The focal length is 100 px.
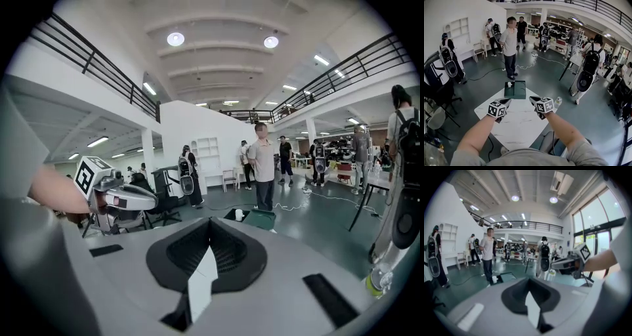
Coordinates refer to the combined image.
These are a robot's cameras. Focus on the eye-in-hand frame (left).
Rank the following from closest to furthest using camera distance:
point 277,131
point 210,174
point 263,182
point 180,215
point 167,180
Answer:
point 263,182, point 180,215, point 167,180, point 210,174, point 277,131

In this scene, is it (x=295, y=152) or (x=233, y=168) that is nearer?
(x=233, y=168)

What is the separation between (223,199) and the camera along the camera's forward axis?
2.667m

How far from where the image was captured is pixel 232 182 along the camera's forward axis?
145.16 inches

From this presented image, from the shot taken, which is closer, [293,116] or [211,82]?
[293,116]

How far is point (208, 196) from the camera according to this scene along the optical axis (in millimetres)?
2987

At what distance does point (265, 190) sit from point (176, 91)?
24.749 feet

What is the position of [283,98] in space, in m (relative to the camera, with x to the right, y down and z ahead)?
(5.903, -5.658, 5.910)

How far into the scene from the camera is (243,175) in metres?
3.694

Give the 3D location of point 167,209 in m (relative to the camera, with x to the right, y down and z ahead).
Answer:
(-0.760, 0.724, 1.604)

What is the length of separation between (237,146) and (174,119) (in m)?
2.614

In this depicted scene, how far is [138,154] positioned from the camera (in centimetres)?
545.4

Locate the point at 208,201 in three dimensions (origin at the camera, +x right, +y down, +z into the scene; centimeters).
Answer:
(-6.2, 90.0, 267.7)

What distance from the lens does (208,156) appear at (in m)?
3.494

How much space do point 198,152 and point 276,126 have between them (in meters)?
4.631

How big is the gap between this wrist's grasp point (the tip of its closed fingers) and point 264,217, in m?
0.491

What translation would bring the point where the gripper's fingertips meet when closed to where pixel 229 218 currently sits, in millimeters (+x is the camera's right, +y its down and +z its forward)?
(130, 264, 477)

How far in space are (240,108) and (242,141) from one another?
6.095 meters

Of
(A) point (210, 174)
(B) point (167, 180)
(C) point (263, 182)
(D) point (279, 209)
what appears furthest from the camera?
(A) point (210, 174)

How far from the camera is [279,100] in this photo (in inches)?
243.31

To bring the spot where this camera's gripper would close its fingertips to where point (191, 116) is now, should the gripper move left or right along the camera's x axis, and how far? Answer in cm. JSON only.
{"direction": "left", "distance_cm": 70.7}

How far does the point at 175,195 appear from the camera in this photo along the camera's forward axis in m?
2.412

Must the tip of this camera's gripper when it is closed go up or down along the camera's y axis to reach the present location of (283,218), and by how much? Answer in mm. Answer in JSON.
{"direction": "down", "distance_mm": 808}

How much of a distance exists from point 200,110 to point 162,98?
395.7 cm

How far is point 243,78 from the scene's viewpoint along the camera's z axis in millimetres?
4872

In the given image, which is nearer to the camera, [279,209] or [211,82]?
[279,209]

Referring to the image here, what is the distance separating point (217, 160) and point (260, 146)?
2.233 meters
